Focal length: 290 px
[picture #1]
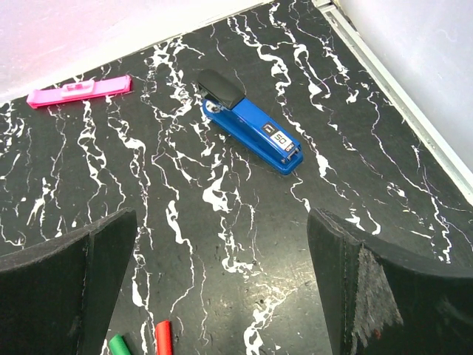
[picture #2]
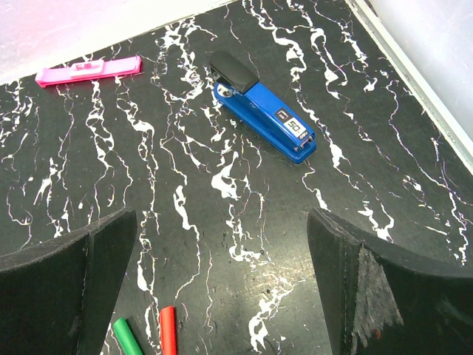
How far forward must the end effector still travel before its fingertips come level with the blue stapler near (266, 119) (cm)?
I'd say 16.1 cm.
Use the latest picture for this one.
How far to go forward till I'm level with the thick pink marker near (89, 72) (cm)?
Approximately 30.6 cm.
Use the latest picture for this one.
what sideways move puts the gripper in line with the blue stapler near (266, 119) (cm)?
Just about 4.2 cm right.
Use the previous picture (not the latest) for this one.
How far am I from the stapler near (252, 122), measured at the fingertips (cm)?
Roughly 18.2 cm.
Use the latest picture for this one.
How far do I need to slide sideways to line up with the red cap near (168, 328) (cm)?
5.4 cm left, roughly.
